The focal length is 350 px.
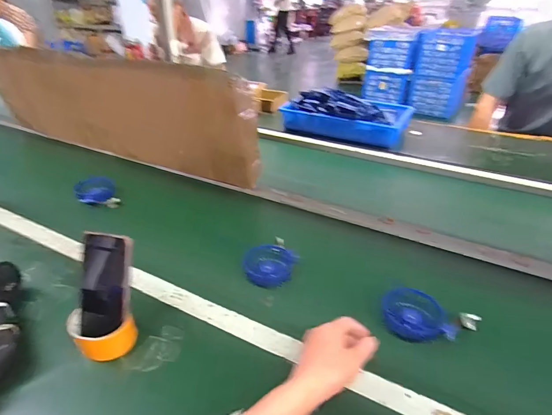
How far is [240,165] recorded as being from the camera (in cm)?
83.5

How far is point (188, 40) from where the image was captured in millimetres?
1711

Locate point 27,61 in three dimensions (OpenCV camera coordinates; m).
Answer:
(-0.673, -0.396, 0.945)

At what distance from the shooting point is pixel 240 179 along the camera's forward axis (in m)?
0.879

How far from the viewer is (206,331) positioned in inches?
23.63

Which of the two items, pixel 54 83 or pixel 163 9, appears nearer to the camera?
pixel 54 83

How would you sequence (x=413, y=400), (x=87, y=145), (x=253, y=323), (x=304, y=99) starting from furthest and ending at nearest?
(x=304, y=99) > (x=87, y=145) > (x=253, y=323) > (x=413, y=400)

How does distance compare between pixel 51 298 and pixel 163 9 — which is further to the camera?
pixel 163 9

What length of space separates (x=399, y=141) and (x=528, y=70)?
49.1 cm

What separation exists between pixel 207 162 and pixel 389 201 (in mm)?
789

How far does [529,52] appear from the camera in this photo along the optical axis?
3.984ft

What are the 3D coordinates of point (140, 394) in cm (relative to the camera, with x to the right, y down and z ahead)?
(-21.1, 29.1, 54.5)

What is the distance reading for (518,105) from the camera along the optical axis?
1.213 m

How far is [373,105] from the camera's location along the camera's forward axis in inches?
49.09

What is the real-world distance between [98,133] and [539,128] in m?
1.447

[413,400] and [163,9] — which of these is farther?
[163,9]

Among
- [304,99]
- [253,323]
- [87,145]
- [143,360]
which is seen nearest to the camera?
[143,360]

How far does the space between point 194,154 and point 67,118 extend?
45.8 cm

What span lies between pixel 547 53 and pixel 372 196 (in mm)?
737

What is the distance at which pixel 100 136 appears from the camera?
3.514 ft

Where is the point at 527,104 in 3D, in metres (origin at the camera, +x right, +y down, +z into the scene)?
(0.863, -0.352, 1.199)

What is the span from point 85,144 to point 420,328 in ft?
3.515

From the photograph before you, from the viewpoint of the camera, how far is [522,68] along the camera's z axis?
1.233m
